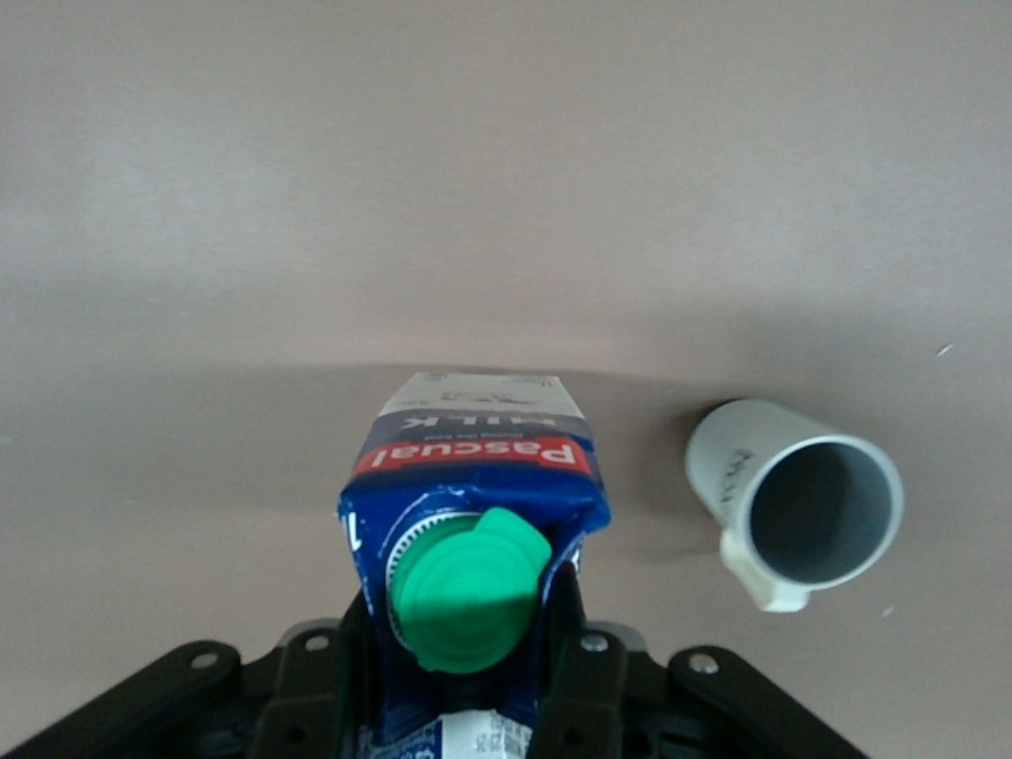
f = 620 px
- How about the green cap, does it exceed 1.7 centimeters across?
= Yes.
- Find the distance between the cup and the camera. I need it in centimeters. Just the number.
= 37.0
